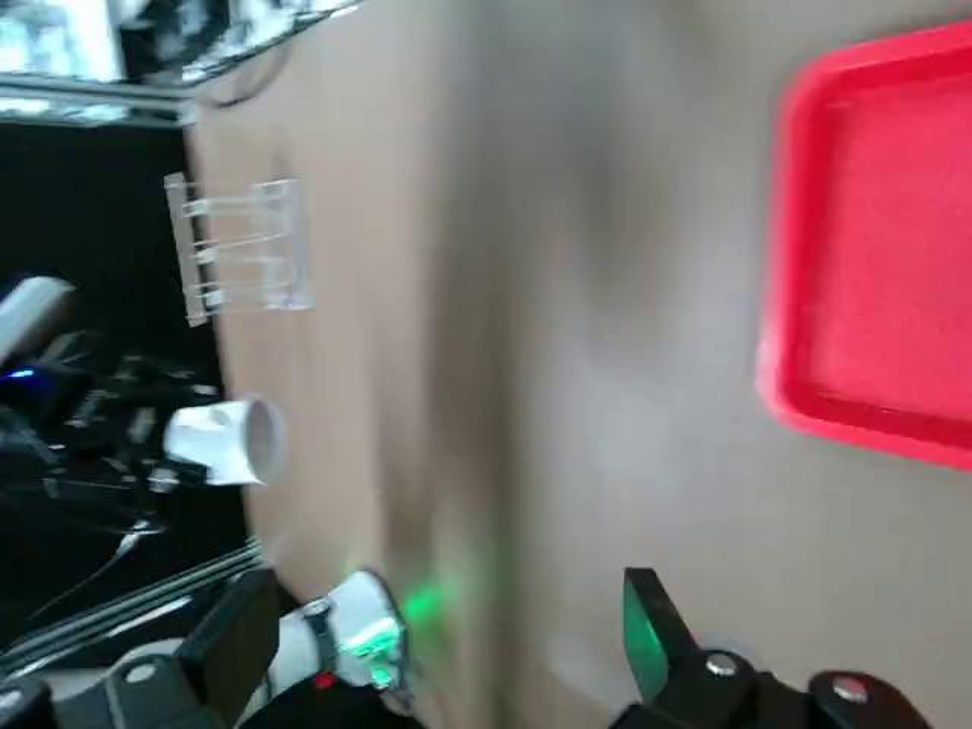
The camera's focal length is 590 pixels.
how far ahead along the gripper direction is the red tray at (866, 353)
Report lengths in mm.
275 millimeters

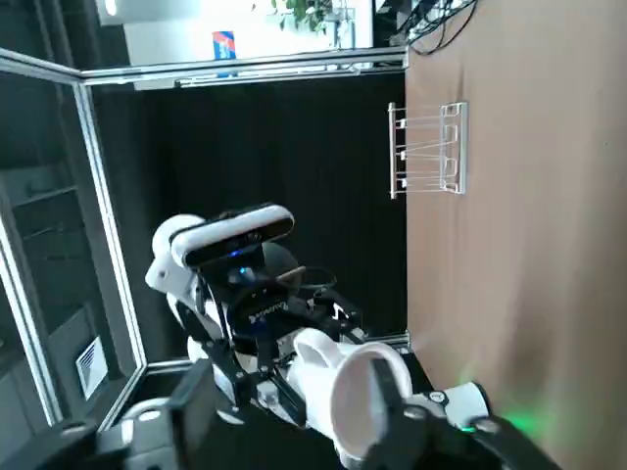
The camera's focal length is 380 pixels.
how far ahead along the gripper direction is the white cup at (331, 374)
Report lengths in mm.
57 millimeters

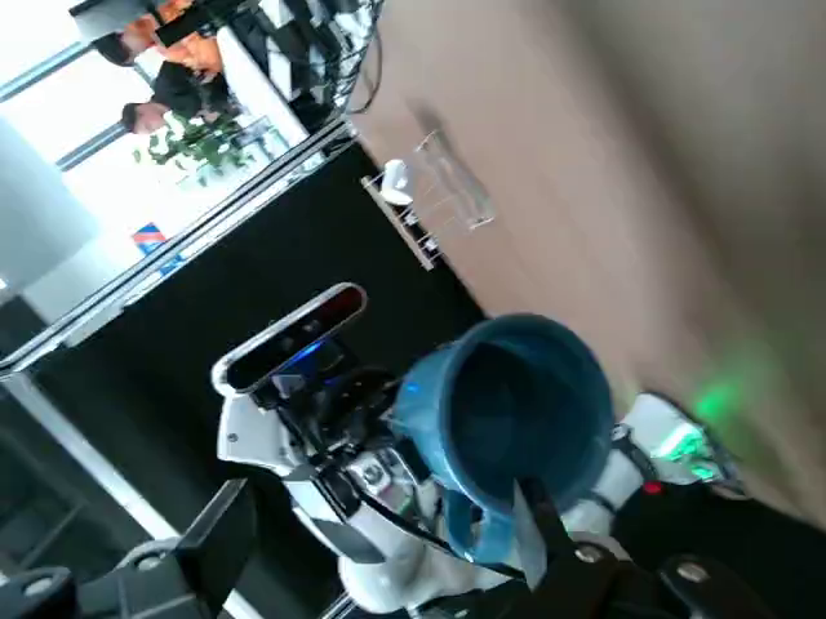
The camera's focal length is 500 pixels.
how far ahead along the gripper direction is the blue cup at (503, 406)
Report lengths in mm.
80 millimeters

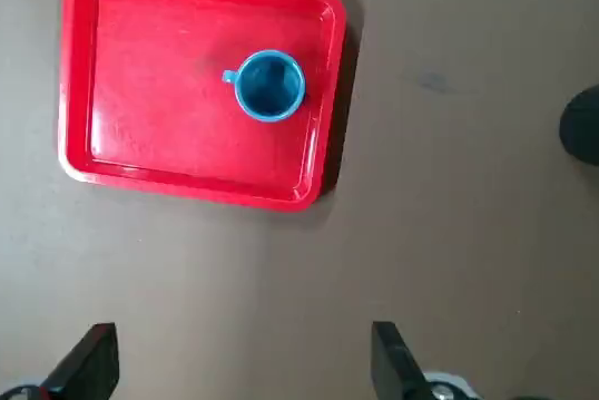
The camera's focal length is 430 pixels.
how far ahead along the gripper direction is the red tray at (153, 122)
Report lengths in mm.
410 millimeters

